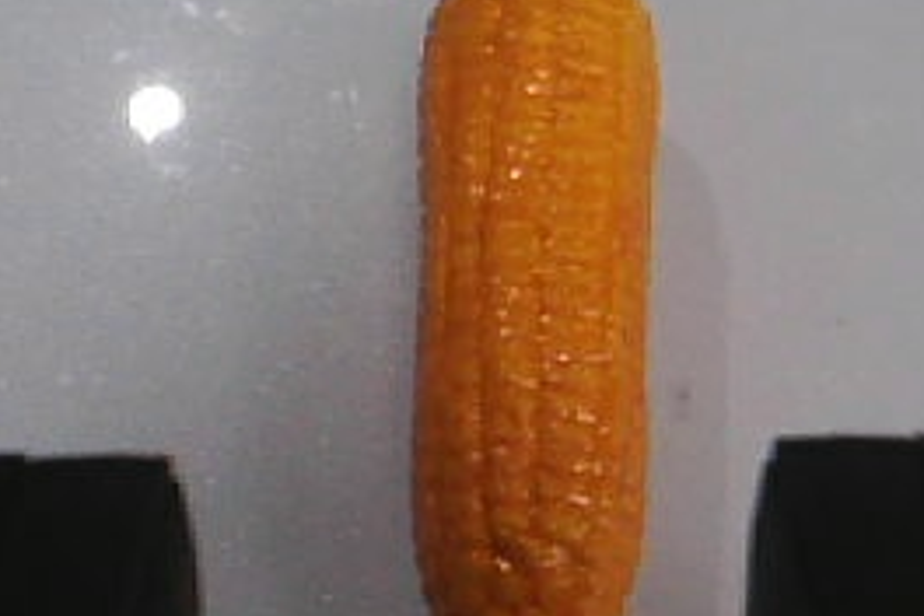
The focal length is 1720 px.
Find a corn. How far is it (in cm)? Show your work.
Pixel: (540, 92)
Opposite edges: (420, 335), (640, 339)
Size in pixels = sqrt((640 - 420)**2 + (339 - 335)**2) = 220 px
Real size ~ 3.6 cm
Depth = focal length * real size / size in pixels = 1720 * 3.6 / 220 = 28.1 cm
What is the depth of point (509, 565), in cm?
25.5
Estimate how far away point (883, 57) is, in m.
0.345
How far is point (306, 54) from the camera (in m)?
0.356
